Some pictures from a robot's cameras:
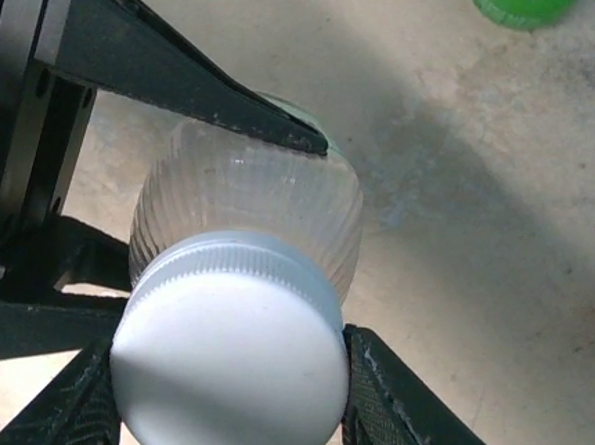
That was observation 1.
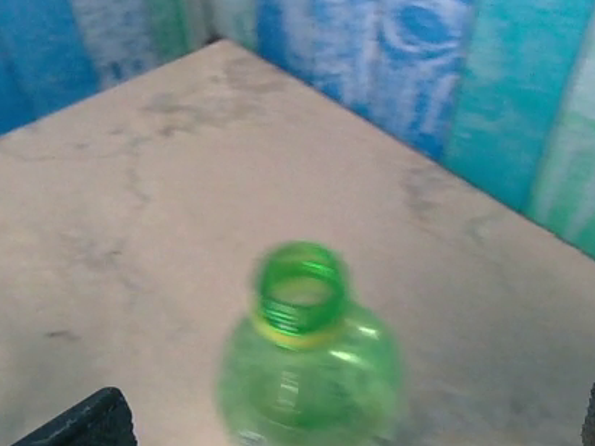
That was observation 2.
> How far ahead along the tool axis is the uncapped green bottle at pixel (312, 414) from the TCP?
~6 cm
